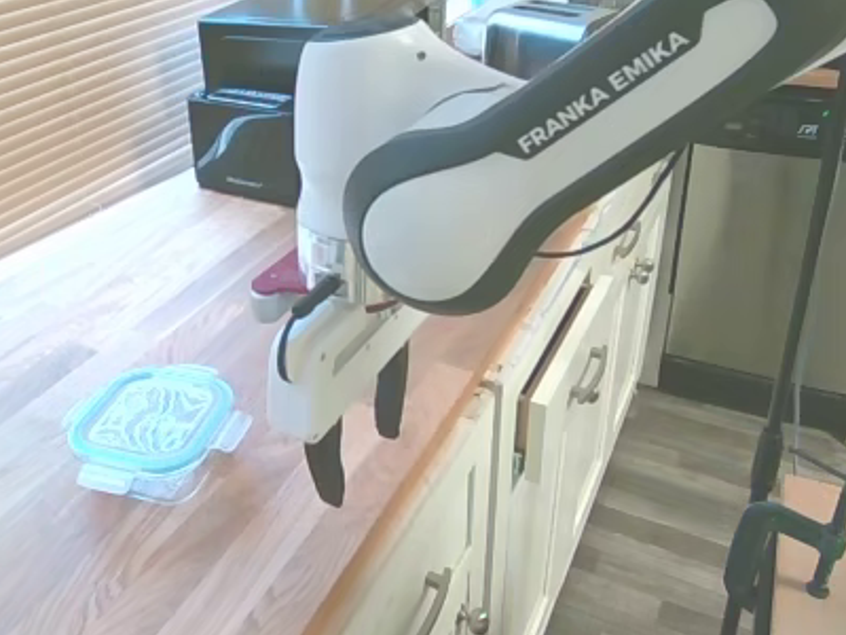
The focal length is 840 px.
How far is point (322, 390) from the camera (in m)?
0.54
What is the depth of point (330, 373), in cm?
54.3
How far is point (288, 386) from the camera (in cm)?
53.0
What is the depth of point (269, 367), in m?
0.54
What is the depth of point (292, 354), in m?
0.52
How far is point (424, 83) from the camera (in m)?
0.49
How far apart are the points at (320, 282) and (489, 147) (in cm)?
19.6
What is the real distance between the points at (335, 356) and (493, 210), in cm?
19.5
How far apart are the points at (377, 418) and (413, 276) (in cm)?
30.8
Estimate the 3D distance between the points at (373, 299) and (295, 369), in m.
0.07
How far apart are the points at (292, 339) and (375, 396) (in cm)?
19.0
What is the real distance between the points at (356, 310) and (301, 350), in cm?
5.4
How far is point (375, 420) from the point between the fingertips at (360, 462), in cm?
4.2
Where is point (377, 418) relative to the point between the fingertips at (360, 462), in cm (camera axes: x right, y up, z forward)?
1.6, 2.9, 2.6
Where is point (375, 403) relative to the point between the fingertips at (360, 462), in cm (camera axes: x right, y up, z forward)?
1.3, 4.3, 2.1
